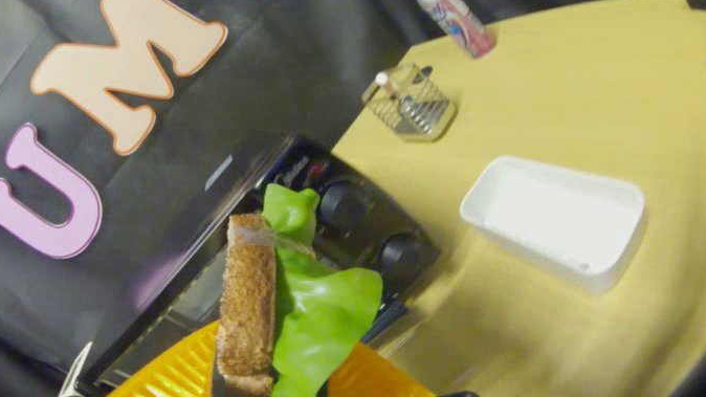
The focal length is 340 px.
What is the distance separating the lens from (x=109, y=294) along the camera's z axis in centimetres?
62.4

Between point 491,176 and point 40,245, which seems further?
point 40,245

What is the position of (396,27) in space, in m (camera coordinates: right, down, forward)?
(0.138, -0.499, 0.789)

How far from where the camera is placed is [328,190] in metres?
0.23

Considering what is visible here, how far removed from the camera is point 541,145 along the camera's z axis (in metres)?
0.34

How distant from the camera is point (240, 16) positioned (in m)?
0.61

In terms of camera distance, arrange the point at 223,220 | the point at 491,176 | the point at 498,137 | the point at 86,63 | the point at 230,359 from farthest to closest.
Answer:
the point at 86,63 → the point at 498,137 → the point at 491,176 → the point at 223,220 → the point at 230,359

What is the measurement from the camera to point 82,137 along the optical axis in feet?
1.72

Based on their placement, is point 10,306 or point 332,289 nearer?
point 332,289

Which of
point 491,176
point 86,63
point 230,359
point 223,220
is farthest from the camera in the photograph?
point 86,63

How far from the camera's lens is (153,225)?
64.1 cm

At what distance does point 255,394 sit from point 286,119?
700mm

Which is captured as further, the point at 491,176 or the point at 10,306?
the point at 10,306

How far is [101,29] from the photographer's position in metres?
0.48

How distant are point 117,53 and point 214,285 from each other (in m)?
0.62

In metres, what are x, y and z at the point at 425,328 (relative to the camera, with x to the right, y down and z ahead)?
(0.069, 0.128, 0.277)

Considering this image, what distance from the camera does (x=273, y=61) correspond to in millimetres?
672

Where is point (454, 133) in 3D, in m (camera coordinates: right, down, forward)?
(0.146, -0.101, 0.463)

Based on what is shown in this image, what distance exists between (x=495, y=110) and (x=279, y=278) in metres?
0.43

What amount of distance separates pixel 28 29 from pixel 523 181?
912 millimetres

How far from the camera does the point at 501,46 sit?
0.52m

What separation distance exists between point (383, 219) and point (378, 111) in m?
0.31

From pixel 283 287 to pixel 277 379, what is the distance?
34mm
